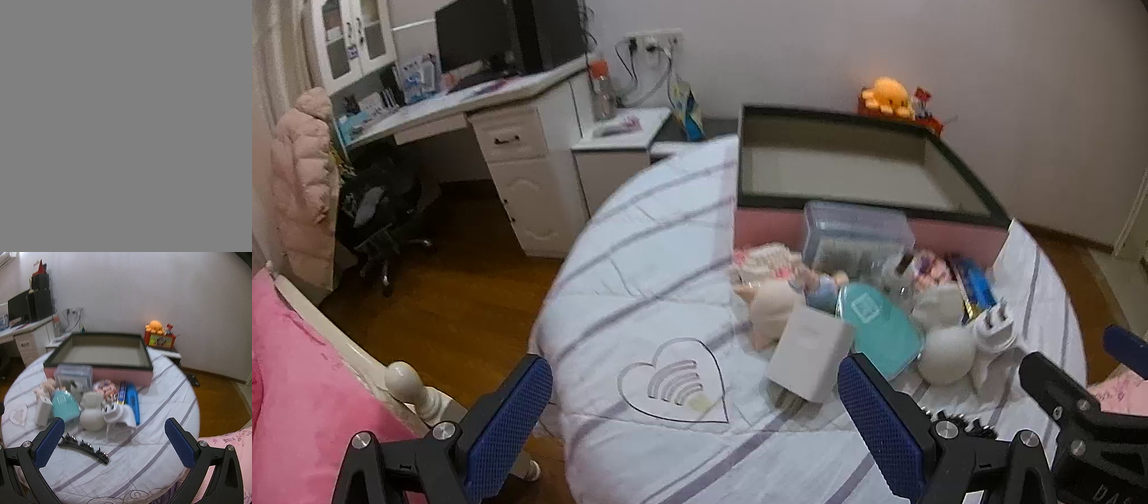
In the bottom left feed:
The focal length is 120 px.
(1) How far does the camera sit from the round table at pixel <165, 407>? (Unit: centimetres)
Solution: 25.2 centimetres
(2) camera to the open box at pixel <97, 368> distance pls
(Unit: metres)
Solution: 0.266 metres
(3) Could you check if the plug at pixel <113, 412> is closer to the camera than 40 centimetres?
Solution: Yes
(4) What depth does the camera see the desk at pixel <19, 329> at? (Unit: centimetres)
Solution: 75.4 centimetres
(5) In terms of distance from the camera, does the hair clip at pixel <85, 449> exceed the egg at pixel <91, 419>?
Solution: No
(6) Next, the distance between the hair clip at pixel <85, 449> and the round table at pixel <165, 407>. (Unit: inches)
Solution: 7.2 inches
